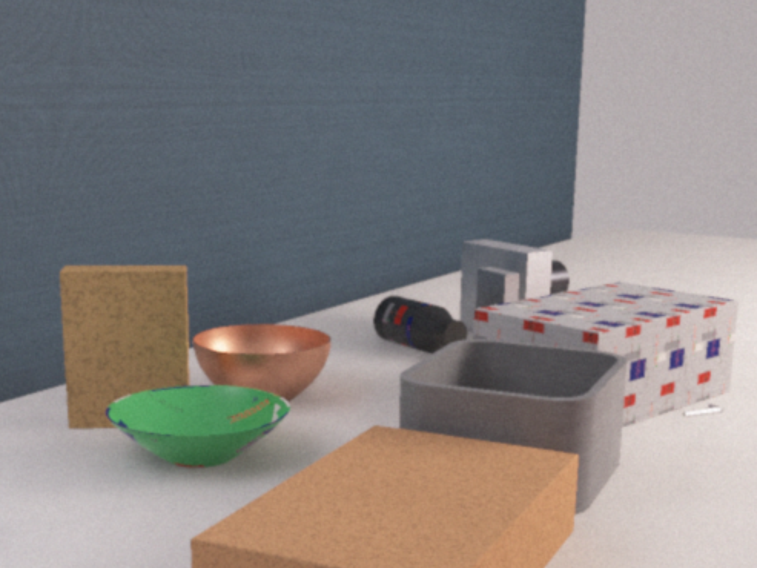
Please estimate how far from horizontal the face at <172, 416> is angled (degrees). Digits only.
40
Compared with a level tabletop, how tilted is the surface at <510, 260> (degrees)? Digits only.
89
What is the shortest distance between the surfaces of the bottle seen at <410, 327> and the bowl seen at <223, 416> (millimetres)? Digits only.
295
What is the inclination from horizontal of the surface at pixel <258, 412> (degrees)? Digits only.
43
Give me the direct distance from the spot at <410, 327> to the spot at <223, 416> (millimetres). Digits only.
325
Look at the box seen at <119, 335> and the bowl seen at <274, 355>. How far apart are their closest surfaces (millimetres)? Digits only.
21
